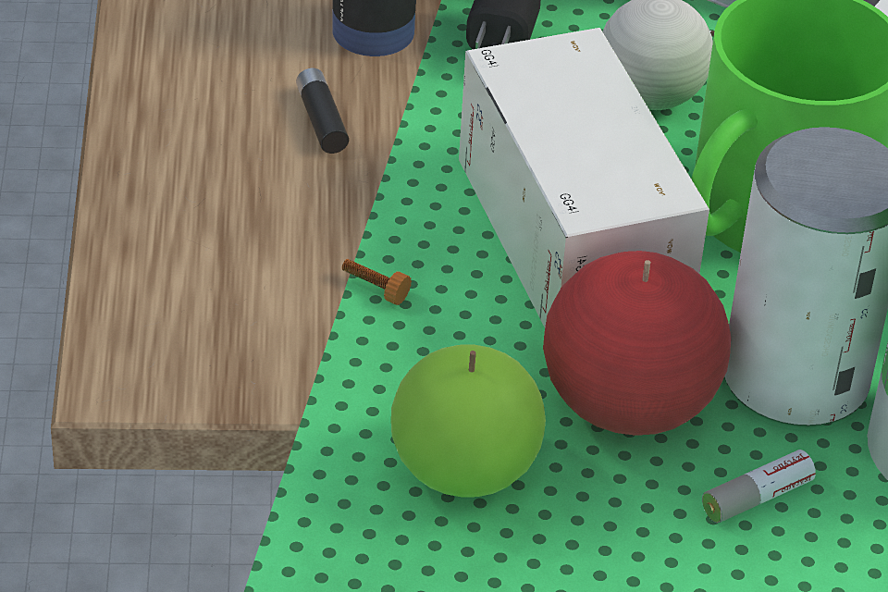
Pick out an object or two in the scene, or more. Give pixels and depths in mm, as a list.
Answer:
- can [811,277]: 1084 mm
- battery [322,110]: 1271 mm

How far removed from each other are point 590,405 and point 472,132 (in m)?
0.186

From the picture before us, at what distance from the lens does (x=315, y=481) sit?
111.3 cm

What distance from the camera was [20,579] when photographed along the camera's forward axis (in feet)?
7.359

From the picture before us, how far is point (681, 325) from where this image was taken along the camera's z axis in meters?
1.094

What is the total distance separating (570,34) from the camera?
1.234 m

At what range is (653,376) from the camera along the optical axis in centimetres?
109.2

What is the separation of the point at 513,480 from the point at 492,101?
19.6 centimetres

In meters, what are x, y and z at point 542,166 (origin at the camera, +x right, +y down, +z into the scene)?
(0.044, -0.058, 1.164)

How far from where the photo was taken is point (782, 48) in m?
1.245

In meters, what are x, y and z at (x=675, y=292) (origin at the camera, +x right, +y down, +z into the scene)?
(0.097, -0.001, 1.101)

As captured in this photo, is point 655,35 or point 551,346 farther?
point 655,35

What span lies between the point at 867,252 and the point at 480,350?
0.540 ft

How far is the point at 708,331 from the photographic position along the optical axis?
110.1 centimetres

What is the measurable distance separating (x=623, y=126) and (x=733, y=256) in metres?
0.090

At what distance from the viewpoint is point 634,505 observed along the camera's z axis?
1.111 m

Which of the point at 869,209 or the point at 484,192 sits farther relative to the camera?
the point at 484,192

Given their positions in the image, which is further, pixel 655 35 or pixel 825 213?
pixel 655 35
